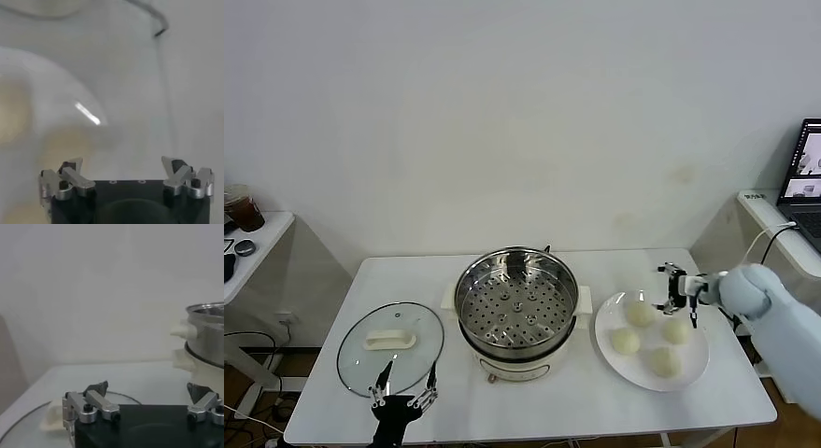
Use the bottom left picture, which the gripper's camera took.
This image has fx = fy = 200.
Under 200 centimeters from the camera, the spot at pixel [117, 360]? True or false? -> true
